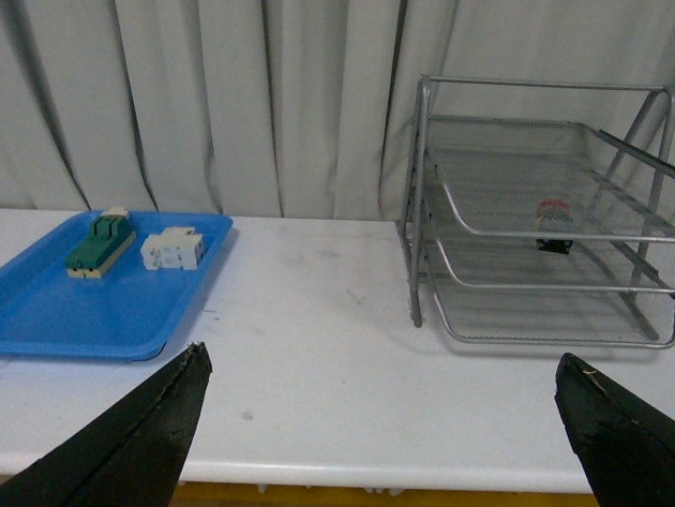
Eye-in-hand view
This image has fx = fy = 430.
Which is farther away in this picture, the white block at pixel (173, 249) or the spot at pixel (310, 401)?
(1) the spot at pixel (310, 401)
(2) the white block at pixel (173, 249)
2
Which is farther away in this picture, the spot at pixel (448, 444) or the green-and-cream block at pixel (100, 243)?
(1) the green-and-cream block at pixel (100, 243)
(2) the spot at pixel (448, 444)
1
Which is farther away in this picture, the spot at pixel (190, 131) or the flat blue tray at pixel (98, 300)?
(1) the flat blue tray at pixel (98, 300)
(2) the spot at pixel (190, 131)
2
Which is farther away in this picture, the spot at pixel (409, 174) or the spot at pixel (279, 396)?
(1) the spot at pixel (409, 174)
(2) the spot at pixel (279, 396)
1
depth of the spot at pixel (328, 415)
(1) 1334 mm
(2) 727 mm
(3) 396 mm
3
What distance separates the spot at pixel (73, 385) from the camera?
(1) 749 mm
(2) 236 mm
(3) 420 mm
3
